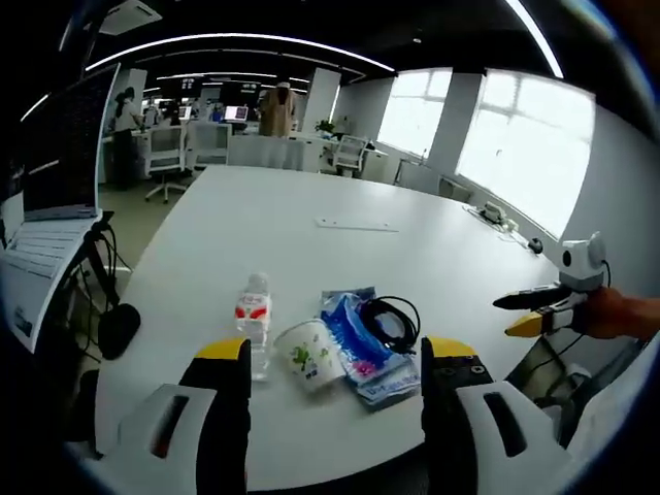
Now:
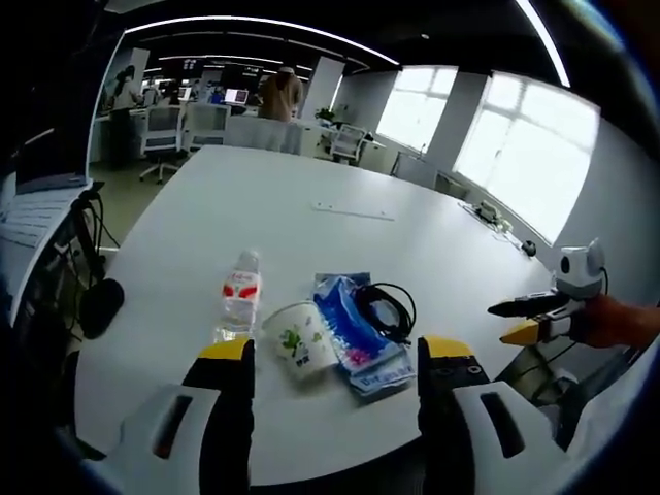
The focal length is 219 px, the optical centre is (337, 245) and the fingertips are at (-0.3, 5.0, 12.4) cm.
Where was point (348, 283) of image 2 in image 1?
[353, 298]
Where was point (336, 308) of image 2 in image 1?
[343, 324]
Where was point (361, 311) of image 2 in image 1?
[366, 325]
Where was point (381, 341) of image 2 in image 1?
[385, 353]
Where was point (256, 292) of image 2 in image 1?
[266, 313]
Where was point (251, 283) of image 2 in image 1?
[261, 304]
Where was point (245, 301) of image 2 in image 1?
[256, 322]
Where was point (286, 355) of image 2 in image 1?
[296, 369]
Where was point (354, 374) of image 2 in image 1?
[360, 385]
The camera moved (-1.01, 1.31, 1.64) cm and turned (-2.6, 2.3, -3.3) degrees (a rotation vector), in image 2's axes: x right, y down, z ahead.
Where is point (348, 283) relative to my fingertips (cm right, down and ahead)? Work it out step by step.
In image 1: (353, 298)
Lens distortion: small
With the camera's turn undone = (353, 298) rotated by (2.6, -2.3, 3.3) degrees = (341, 288)
Disparity in x = 341 - 348 = -7 px, too small to triangulate
Depth: about 33.4 cm
Right of the camera = (x - centre x) * depth / focal length = (348 - 337) * 33.4 / 219 = 1.7 cm
Down from the camera = (y - centre y) * depth / focal length = (283 - 245) * 33.4 / 219 = 5.8 cm
From the fingertips = (right, down, depth) - fingertips = (1.7, 5.8, 33.4) - (-0.3, 5.0, 12.4) = (2.0, 0.8, 21.0) cm
Between the fingers? no
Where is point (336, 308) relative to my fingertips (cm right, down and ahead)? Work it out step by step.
In image 1: (343, 324)
Lens distortion: small
With the camera's turn undone = (343, 324) rotated by (2.6, -2.3, 3.3) degrees = (330, 313)
Disparity in x = 330 - 336 = -6 px, too small to triangulate
Depth: about 29.9 cm
Right of the camera: about 0.0 cm
Down from the camera: about 8.9 cm
From the fingertips = (right, down, depth) - fingertips = (0.0, 8.9, 29.9) - (-0.3, 5.0, 12.4) = (0.3, 3.9, 17.5) cm
Between the fingers? no
